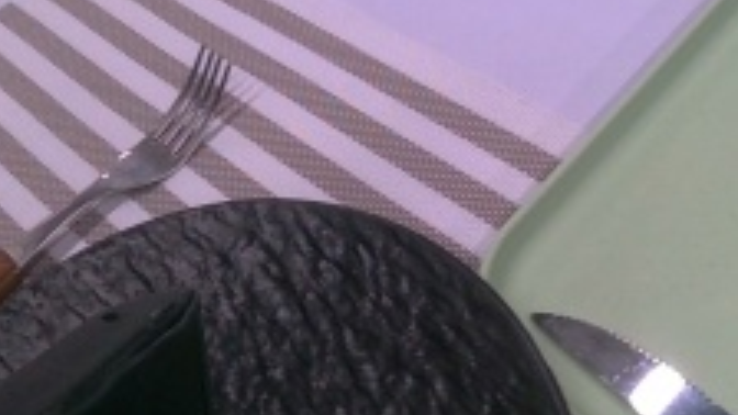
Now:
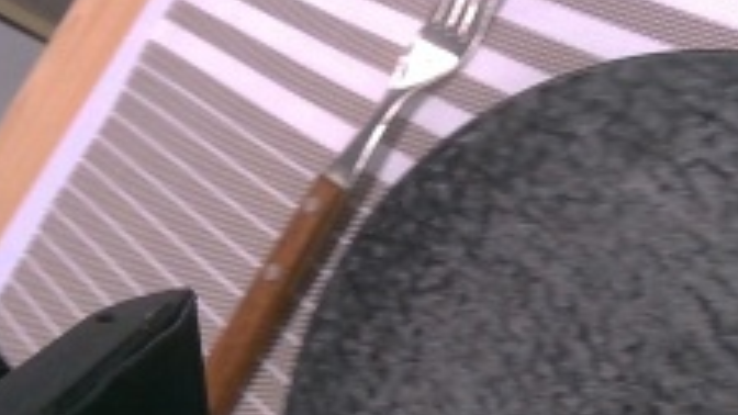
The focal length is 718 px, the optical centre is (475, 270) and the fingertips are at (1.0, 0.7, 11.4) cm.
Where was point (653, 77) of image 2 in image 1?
[298, 219]
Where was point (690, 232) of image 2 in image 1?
[294, 352]
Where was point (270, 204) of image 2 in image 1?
out of view
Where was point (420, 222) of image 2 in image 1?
[67, 306]
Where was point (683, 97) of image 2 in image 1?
[314, 239]
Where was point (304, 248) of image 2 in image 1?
out of view
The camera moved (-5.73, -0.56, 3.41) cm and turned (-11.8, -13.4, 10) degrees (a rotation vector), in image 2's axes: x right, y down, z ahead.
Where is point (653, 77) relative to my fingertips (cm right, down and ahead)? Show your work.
In image 1: (298, 219)
Lens distortion: small
Without the rotation = (298, 219) rotated by (11.8, 13.4, -10) degrees = (447, 88)
Parallax in x = 447 - 653 = -206 px
Pixels from centre = 447 - 475 = -28 px
Depth = (focal length * move right - pixels from centre * move ahead) / parallax = (718 * (-5.73) - (-28) * 3.41) / (-206) = (-4114.14 - (-95.48)) / (-206) = -4018.66 / (-206) = 19.5 cm
Right of the camera = (x - centre x) * depth / focal length = (653 - 475) * 19.5 / 718 = 4.8 cm
Down from the camera = (y - centre y) * depth / focal length = (77 - 270) * 19.5 / 718 = -5.2 cm
From the fingertips = (right, down, depth) - fingertips = (4.8, -5.2, 19.5) - (1.0, 0.7, 11.4) = (3.8, -5.9, 8.1) cm
Would closing now pinch that exact spot? no
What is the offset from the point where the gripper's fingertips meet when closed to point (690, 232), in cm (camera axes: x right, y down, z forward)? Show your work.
In image 1: (294, 352)
Lens distortion: small
Without the rotation = (294, 352) rotated by (11.8, 13.4, -10) degrees = (469, 218)
Parallax in x = 469 - 690 = -221 px
Pixels from centre = 469 - 475 = -6 px
Depth = (focal length * move right - pixels from centre * move ahead) / parallax = (718 * (-5.73) - (-6) * 3.41) / (-221) = (-4114.14 - (-20.46)) / (-221) = -4093.68 / (-221) = 18.5 cm
Right of the camera = (x - centre x) * depth / focal length = (690 - 475) * 18.5 / 718 = 5.5 cm
Down from the camera = (y - centre y) * depth / focal length = (232 - 270) * 18.5 / 718 = -1.0 cm
From the fingertips = (right, down, depth) - fingertips = (5.5, -1.0, 18.5) - (1.0, 0.7, 11.4) = (4.5, -1.7, 7.1) cm
Would closing now pinch that exact spot? no
